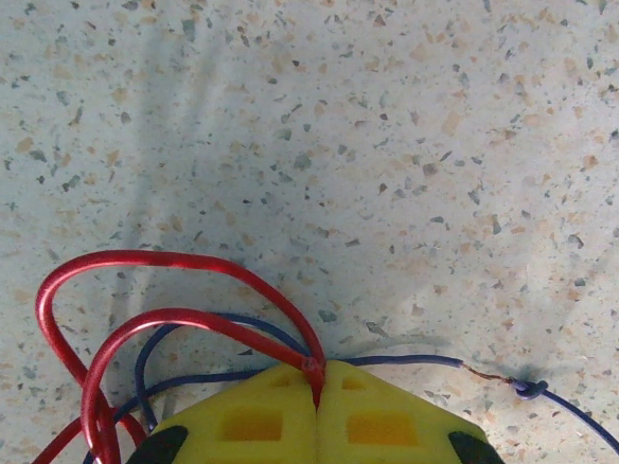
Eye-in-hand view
need distance the surface at 318,244 to the surface at 398,197
Answer: about 21 millimeters
How far into the scene is the surface at 421,174, counting from the camera?
Answer: about 94 millimeters
So is the surface at 9,384 further from the camera than 40 millimeters, would you say? (yes/no)
Answer: yes
How far does the surface at 318,244 lie from the point of view of this shot?
Answer: about 93 millimeters
How much distance separates the camera from the surface at 173,144?
Answer: about 87 millimeters
Range to the surface at 331,87?
Answer: about 90 millimeters
